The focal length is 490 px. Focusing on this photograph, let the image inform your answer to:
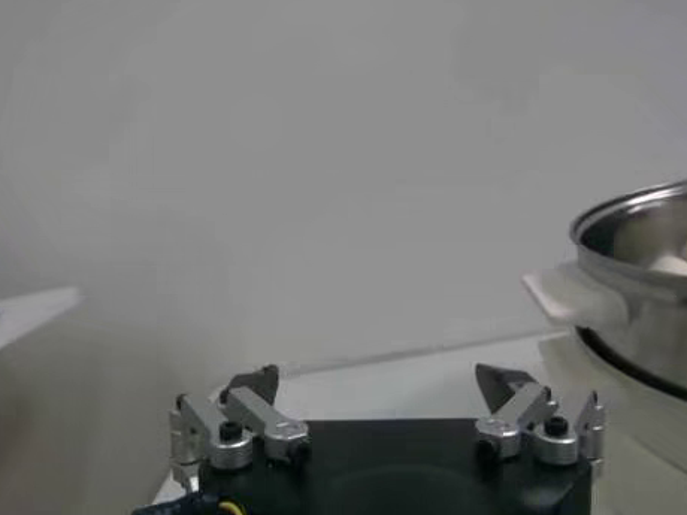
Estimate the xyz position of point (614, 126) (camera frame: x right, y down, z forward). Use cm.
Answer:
(34.4, -16.6, 61.1)

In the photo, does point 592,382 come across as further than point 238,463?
Yes

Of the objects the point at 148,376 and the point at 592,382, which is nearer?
the point at 592,382

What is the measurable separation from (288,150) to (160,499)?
1.421ft

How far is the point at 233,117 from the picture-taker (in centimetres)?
63.5

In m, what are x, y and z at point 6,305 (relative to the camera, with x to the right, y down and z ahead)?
(-0.401, 0.057, 0.587)

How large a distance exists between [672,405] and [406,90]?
465 millimetres

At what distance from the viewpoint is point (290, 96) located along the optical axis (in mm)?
625

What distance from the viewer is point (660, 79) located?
0.59 meters

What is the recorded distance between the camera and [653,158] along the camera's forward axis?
61.8 centimetres

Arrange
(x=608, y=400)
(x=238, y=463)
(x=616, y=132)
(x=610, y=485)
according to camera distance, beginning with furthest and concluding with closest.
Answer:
(x=616, y=132) > (x=610, y=485) > (x=608, y=400) > (x=238, y=463)

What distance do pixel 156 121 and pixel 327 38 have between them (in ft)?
0.81

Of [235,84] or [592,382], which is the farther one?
[235,84]

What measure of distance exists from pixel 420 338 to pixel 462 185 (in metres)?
0.22

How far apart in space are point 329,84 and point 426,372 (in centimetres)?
39.3

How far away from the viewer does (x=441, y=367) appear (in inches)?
25.67

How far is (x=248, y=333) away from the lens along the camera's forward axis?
2.340 feet

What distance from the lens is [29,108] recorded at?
0.65 meters

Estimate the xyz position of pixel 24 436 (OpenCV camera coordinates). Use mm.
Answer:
(-505, 284, 779)

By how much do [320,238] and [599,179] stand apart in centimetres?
37.5

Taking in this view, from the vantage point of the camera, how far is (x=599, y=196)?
2.086ft

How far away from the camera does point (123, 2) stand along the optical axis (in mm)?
608

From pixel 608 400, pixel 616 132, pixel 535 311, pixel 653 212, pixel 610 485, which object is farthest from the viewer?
pixel 535 311
